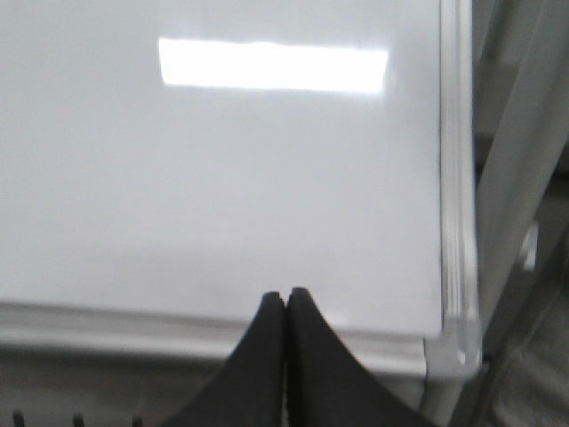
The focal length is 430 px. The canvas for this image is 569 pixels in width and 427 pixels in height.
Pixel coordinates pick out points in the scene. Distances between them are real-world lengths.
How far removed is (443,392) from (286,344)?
0.190 m

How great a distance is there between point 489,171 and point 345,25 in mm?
121

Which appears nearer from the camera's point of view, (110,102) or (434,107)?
(110,102)

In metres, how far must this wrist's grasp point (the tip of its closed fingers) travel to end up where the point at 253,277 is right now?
0.112

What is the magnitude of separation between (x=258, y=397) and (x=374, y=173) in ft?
0.635

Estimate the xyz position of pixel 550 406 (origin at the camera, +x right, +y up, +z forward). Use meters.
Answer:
(0.177, -0.136, 0.296)

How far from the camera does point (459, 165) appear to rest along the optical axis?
0.826 feet

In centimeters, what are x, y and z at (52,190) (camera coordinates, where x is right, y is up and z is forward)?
(-12.1, 0.7, 22.6)

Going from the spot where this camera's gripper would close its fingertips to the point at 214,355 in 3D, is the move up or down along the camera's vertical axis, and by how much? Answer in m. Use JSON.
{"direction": "down", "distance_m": 0.043}

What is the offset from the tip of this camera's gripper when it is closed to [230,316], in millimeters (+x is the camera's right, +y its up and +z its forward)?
(-30, -25, 104)

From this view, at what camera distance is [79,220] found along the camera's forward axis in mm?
224

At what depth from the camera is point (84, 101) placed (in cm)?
23.9

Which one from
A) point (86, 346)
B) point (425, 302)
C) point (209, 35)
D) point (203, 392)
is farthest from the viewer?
point (209, 35)

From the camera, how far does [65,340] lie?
20.9 cm

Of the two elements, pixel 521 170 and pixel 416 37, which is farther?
pixel 416 37

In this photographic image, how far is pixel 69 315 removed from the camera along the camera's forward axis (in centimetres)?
21.3

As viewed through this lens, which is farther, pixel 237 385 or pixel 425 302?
pixel 425 302

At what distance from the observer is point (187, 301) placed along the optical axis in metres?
0.221

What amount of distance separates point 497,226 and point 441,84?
0.092 meters

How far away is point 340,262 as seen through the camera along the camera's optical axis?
0.233m

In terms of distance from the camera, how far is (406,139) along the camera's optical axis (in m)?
0.255

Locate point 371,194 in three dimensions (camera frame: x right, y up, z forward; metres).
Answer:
(0.047, 0.006, 0.245)

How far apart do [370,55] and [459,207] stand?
0.104 metres

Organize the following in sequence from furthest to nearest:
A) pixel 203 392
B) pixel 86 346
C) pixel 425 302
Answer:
pixel 425 302 > pixel 86 346 > pixel 203 392

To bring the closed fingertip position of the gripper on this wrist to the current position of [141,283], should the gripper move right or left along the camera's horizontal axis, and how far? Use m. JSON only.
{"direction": "left", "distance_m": 0.074}

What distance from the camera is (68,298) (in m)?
0.215
